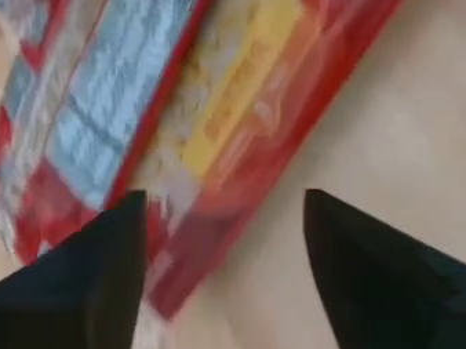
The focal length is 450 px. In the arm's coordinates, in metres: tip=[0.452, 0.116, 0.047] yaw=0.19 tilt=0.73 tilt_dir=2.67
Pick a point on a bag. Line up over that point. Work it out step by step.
Bag: at (150, 86)
Going straight down, the gripper lands at: (306, 192)
Error right in the picture ≈ -0.041 m
Error up in the picture ≈ 0.035 m
Picture right, in the arm's axes = (cos(yaw), sin(yaw)) = (cos(0.19), sin(0.19)) = (0.982, 0.189)
Picture up, in the arm's axes = (-sin(yaw), cos(yaw)) = (-0.189, 0.982)
Move = error right × picture right + error up × picture up = -0.041 × (0.982, 0.189) + 0.035 × (-0.189, 0.982) = (-0.047, 0.027) m
New position = tip + move = (0.452, 0.116) + (-0.047, 0.027) = (0.405, 0.143) m
Distance to move = √((-0.047)² + 0.027²) = 0.054 m
Already lined up (within 0.02 m)? 0.054 ≥ 0.02, so no
